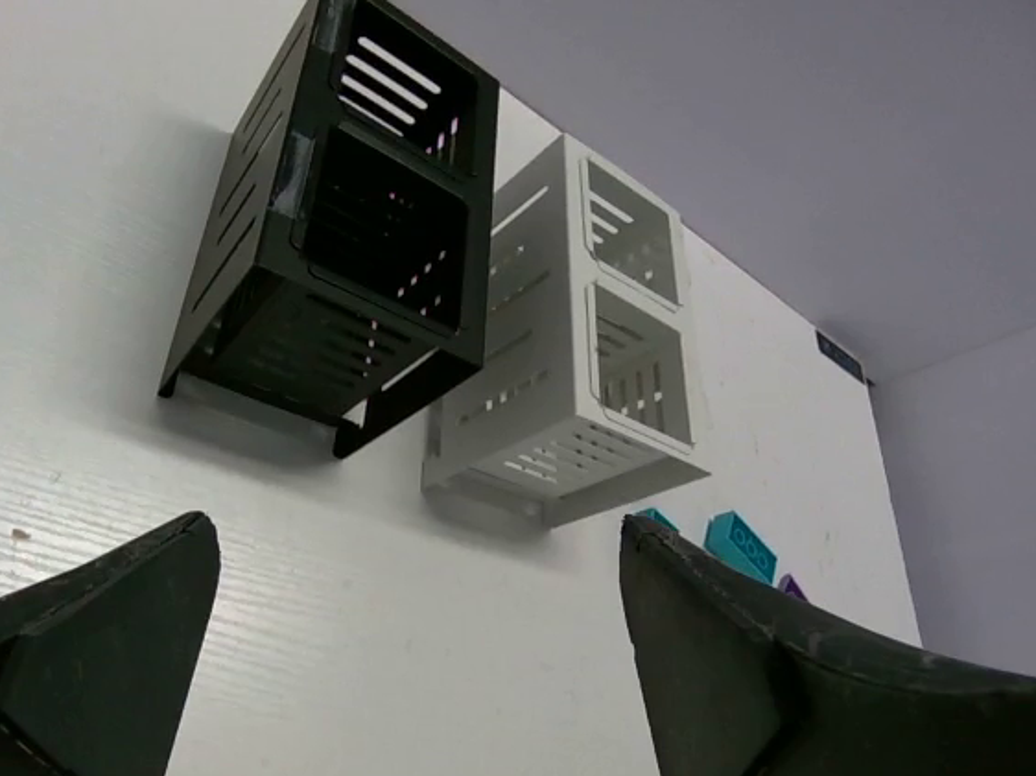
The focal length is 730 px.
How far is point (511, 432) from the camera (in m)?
0.38
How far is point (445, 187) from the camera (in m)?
0.34
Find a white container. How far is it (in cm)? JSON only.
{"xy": [579, 423], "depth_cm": 35.3}
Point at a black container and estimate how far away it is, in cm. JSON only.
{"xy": [334, 299], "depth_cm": 28.5}
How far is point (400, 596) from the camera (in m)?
0.41
